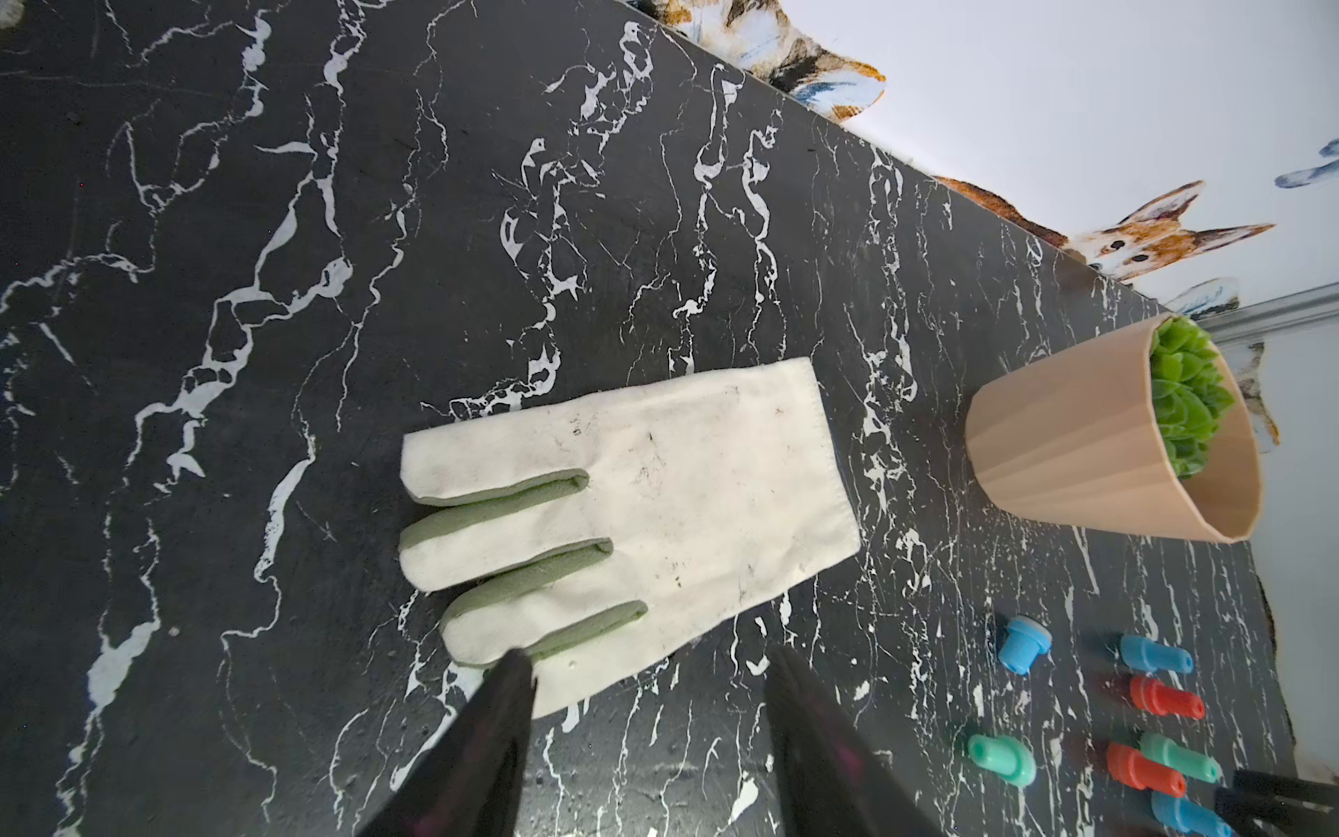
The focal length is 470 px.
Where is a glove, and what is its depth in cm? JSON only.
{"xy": [644, 510], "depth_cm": 25.3}
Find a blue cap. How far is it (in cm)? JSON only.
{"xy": [1029, 637], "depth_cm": 34.3}
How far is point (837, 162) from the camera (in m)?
0.390
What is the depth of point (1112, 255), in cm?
55.8
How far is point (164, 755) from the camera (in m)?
0.171
